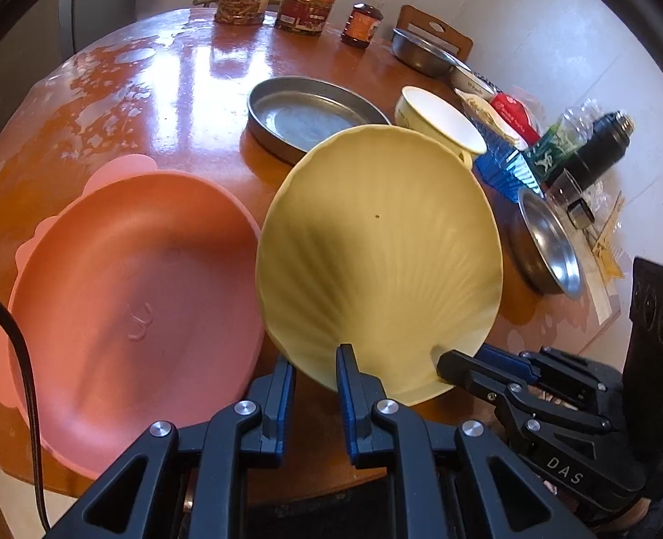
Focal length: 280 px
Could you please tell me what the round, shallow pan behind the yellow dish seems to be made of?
It seems to be made of metal.
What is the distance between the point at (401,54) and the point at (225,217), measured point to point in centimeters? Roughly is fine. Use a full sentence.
As the crow flies, the point at (401,54) to the point at (225,217) is 59 cm.
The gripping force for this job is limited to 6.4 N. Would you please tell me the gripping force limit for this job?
The gripping force limit is 6.4 N.
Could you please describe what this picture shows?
Black gripper jaws are in front of a pink dish and a yellow shell-patterned dish on a shiny brown table, with metal pans, bowls, jars and other kitchen items around them.
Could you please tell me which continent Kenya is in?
Africa
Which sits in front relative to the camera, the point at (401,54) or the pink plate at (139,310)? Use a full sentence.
Between the point at (401,54) and the pink plate at (139,310), the one that comes first in depth is the pink plate at (139,310).
